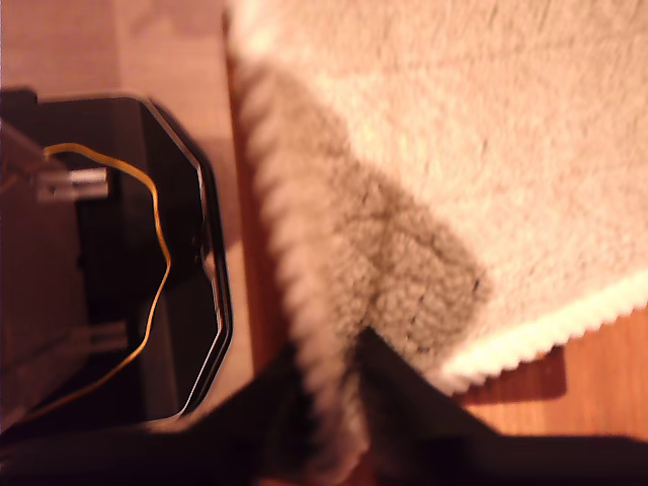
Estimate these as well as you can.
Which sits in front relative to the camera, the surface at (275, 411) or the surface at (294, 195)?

the surface at (275, 411)

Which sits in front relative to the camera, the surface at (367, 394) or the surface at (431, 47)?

the surface at (367, 394)

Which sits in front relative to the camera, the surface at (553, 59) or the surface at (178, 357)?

the surface at (553, 59)

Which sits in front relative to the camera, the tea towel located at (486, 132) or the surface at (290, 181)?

the surface at (290, 181)

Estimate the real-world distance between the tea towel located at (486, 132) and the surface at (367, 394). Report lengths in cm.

approximately 8.5 cm

